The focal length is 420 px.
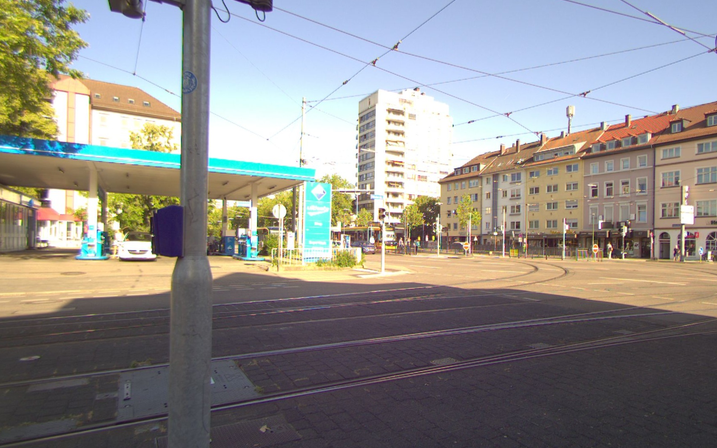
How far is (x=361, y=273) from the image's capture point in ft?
56.7

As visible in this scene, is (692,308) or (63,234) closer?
(692,308)

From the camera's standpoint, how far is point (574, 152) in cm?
6321

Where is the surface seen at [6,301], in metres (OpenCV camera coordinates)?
(-7.58, 1.60, 9.28)

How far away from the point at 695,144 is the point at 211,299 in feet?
201

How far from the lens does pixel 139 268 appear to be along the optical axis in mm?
16692

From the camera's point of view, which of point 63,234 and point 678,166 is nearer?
point 63,234

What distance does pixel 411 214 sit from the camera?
75583 mm

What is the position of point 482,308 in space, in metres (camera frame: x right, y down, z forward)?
(2.41, 1.58, 7.99)

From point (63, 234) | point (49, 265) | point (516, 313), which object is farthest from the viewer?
point (63, 234)

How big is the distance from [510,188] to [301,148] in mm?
52708

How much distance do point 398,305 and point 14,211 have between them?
35730 millimetres

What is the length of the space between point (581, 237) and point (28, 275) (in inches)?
2577

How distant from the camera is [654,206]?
5321 centimetres

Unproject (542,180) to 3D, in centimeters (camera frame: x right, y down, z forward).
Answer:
(3055, -686, 6842)

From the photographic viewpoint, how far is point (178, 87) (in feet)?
5.21

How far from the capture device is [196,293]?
34.2 feet

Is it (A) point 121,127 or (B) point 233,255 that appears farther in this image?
(A) point 121,127

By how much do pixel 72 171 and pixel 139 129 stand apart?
31013 millimetres

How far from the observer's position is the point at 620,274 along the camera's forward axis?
16.2m

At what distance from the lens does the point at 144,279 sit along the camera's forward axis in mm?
13964

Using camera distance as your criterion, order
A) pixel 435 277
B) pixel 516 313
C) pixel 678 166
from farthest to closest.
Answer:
pixel 678 166 → pixel 435 277 → pixel 516 313

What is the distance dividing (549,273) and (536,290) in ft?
22.5
